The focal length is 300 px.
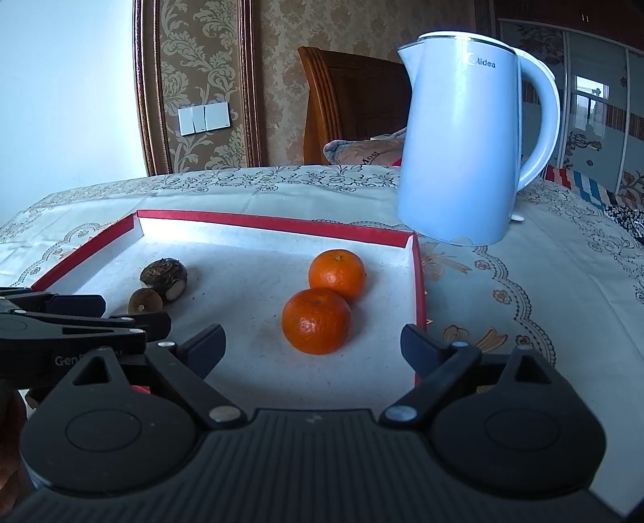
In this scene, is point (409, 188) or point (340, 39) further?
point (340, 39)

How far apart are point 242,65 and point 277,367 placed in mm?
1019

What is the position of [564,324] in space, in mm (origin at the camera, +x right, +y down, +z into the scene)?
(212, 59, 180)

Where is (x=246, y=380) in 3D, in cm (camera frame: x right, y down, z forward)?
(-4.0, 7.5, 16.5)

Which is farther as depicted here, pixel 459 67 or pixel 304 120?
pixel 304 120

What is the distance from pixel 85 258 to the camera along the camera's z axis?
0.253 metres

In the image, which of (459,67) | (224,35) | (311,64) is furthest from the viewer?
(311,64)

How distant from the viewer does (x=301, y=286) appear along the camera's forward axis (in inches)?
9.50

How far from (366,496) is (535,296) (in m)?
0.265

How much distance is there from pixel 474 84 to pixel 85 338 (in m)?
0.355

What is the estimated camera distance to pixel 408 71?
28.6cm

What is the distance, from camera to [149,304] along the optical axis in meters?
0.195

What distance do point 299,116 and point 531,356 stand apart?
124.2cm

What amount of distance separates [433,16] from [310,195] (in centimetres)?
198.0

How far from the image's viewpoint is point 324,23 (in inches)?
40.24

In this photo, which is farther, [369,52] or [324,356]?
[369,52]

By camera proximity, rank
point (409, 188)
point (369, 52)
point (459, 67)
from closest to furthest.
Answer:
point (459, 67) → point (409, 188) → point (369, 52)

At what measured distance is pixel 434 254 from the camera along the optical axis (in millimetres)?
283

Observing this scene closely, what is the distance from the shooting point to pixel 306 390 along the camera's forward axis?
160mm

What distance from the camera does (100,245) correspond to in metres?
0.271

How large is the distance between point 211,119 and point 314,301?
908 millimetres

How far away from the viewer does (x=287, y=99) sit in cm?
108.3

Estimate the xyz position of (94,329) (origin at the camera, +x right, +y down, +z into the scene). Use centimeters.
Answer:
(-9.8, 3.4, 10.6)
